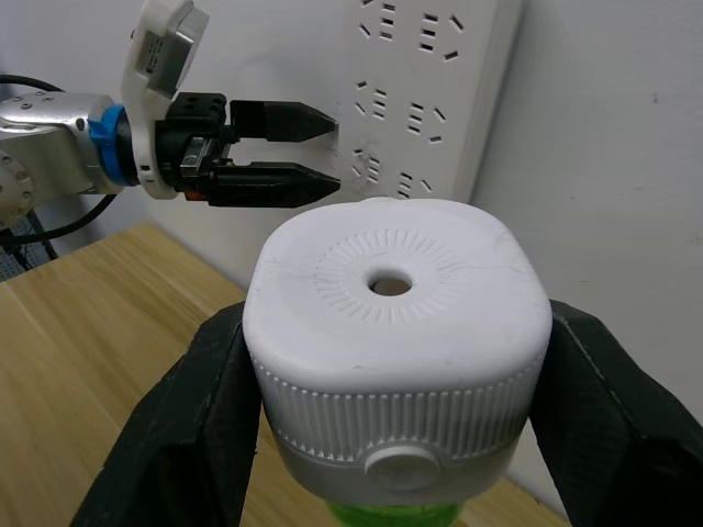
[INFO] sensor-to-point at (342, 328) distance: 7.2cm
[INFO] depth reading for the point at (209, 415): 6.1cm
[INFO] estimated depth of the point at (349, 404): 6.6cm
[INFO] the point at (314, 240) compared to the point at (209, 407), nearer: the point at (209, 407)
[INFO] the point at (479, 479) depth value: 7.9cm
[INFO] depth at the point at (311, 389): 6.7cm
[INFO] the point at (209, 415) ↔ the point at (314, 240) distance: 4.5cm
